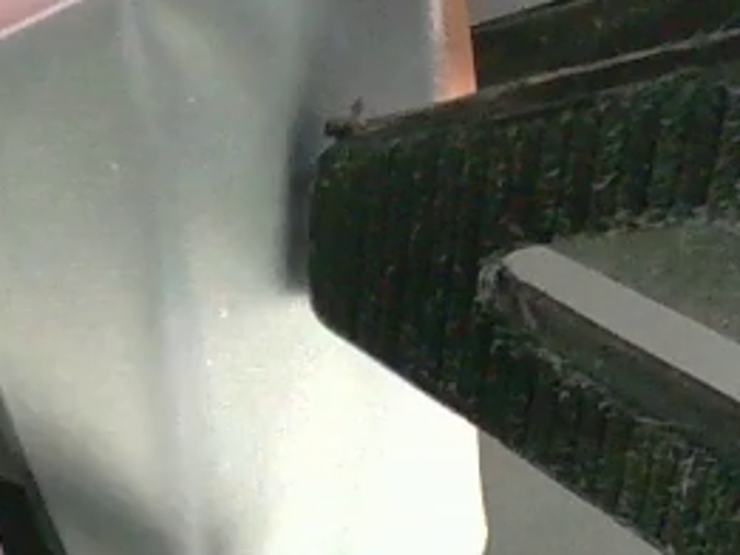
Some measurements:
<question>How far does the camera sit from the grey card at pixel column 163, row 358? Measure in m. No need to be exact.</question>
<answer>Somewhere near 0.08 m.</answer>
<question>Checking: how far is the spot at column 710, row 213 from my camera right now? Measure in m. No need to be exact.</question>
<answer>That's 0.07 m.</answer>
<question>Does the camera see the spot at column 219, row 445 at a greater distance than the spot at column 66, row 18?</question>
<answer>Yes</answer>
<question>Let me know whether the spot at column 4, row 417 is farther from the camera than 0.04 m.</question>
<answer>Yes</answer>
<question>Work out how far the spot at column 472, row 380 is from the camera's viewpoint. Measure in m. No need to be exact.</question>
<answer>About 0.08 m.</answer>
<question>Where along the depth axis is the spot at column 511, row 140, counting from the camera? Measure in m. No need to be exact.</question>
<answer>0.08 m.</answer>
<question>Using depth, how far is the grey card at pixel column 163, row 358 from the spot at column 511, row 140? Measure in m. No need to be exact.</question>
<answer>roughly 0.03 m</answer>
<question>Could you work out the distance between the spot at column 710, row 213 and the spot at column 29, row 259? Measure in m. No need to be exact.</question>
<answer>Straight line: 0.04 m.</answer>
